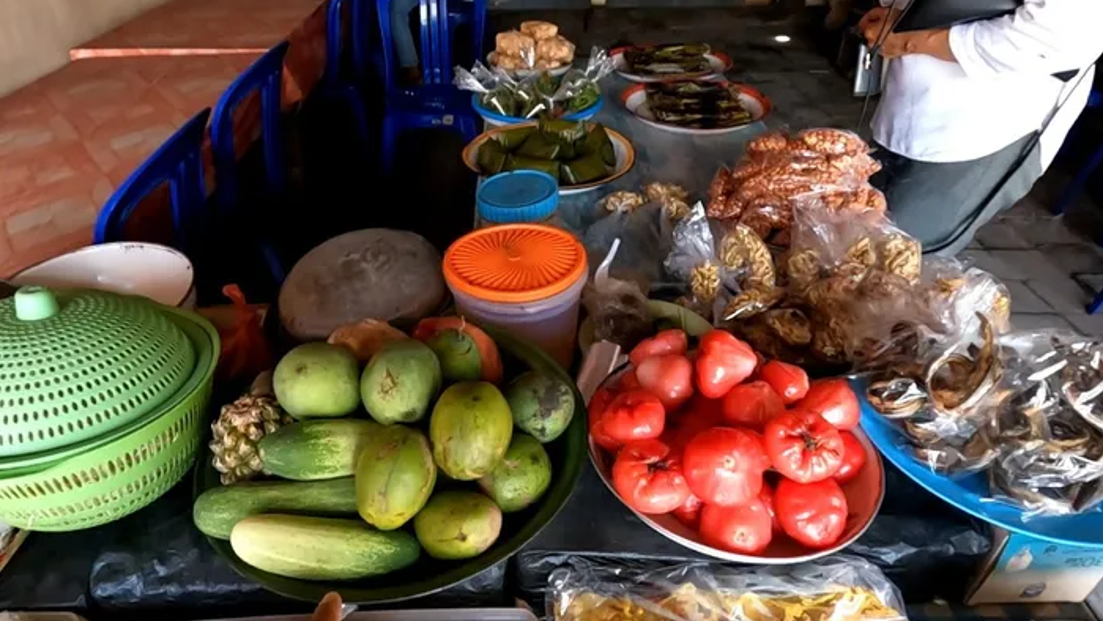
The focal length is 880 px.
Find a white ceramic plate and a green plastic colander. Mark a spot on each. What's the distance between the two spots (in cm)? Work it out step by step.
White ceramic plate: pixel (782, 544), depth ≈ 100.3 cm
Green plastic colander: pixel (107, 464), depth ≈ 94.6 cm
Difference across the image ≈ 75.4 cm
Depth difference = 100.3 − 94.6 = 5.7 cm
Distance = √(difference across the image² + depth difference²) = √(75.4² + 5.7²) = 75.6 cm
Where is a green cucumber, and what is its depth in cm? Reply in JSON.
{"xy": [322, 547], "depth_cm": 89.1}
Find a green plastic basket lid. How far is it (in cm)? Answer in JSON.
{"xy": [41, 375], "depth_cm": 89.1}
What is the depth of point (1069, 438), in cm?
97.1
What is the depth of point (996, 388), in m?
1.010
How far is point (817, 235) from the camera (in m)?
1.414
